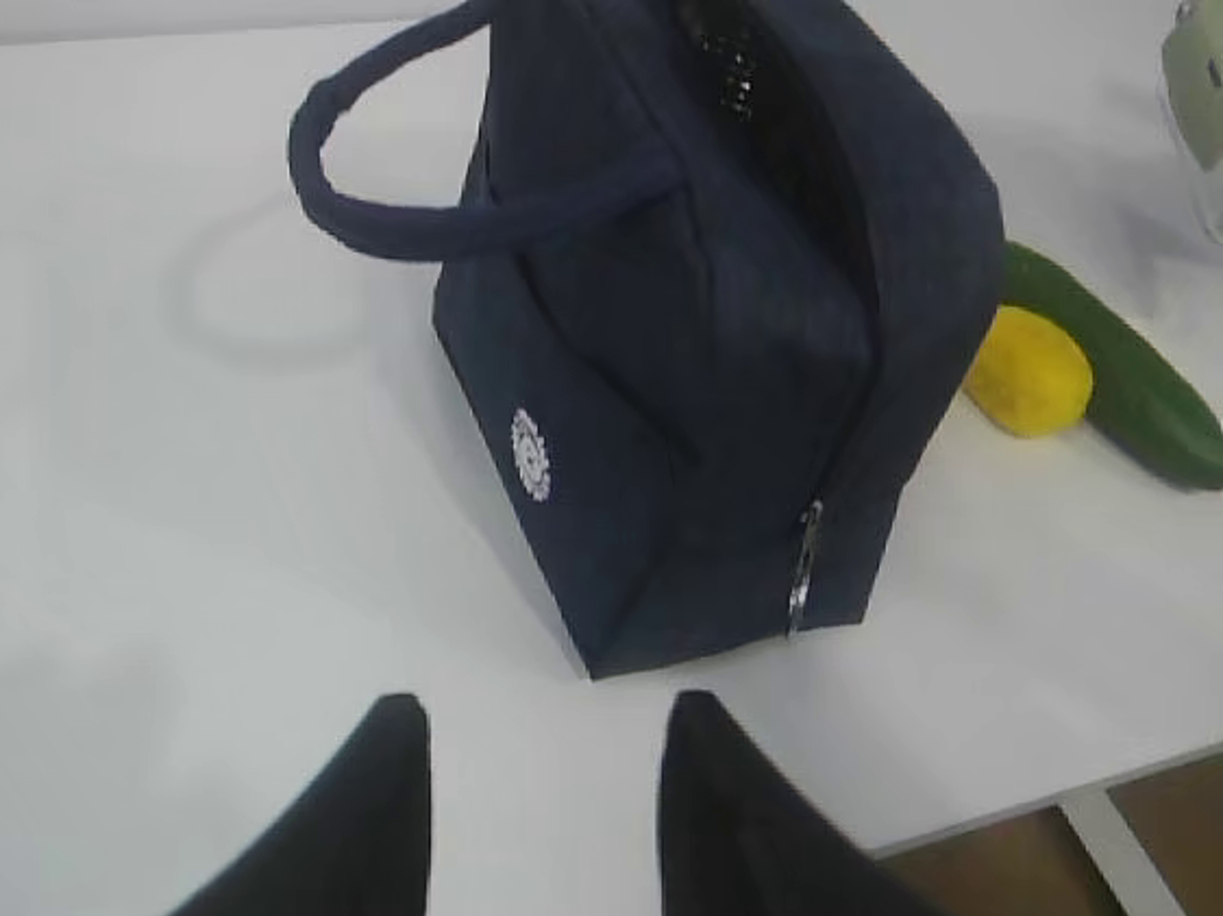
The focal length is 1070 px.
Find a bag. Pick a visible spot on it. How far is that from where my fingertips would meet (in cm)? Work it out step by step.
Where the fingertips would meet: at (547, 768), depth ≈ 12.0 cm
Bag: at (701, 370), depth ≈ 29.6 cm
Forward = object depth - fingertip depth = 29.6 - 12.0 = 17.6 cm
Right of the fingertips ≈ 4.6 cm
Down from the fingertips ≈ -6.4 cm
Distance = √(forward² + right² + down²) = √(17.6² + 4.6² + (-6.4)²) = 19.3 cm
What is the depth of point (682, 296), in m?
0.293
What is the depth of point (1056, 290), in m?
0.529
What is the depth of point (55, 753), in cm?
36.5
